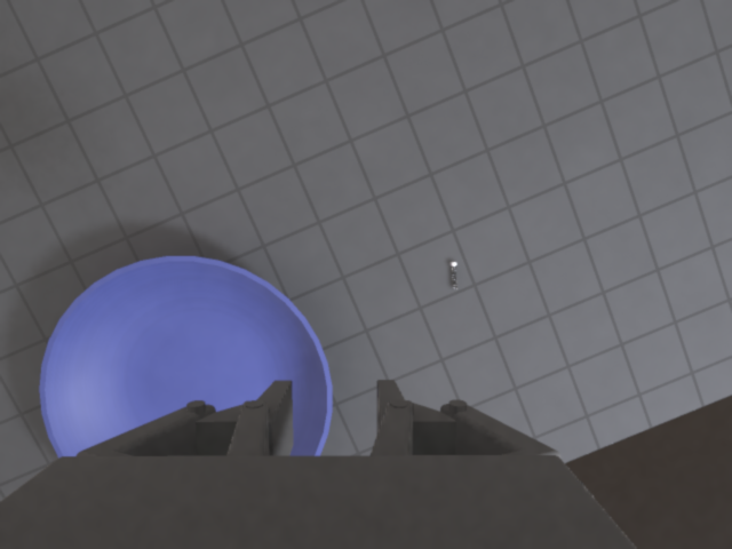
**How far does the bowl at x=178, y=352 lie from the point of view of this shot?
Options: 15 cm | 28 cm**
28 cm

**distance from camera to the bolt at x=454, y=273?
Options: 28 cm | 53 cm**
28 cm

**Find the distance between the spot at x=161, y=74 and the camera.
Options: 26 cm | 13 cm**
26 cm

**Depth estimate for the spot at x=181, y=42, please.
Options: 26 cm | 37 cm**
26 cm

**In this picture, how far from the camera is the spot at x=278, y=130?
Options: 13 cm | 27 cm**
27 cm

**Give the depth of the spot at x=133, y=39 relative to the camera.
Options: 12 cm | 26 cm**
26 cm

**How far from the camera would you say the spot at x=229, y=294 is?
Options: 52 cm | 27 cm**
27 cm

